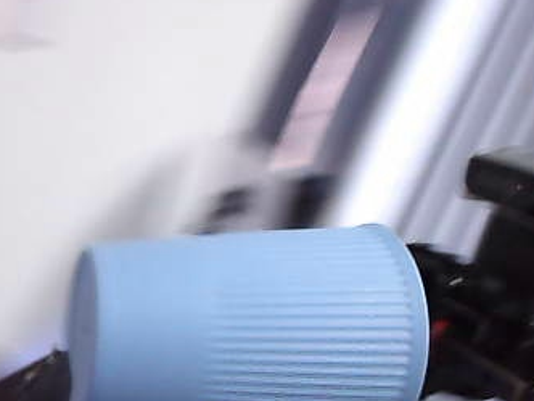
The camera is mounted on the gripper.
**What advance is still needed to bring the fingertips level with the held blue cup located at 250,330? Tell me briefly.**
0.097 meters.

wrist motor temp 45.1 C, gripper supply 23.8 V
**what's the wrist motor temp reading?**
45.1 C

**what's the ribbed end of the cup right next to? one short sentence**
It's next to the black gripper hardware on the right side.

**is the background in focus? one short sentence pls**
No, the background is heavily blurred.

**In the photo, does the held blue cup located at 250,330 appear to the left of the hand? Write 1 for yes and 0 for no.**
1

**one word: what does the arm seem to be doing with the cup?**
holding

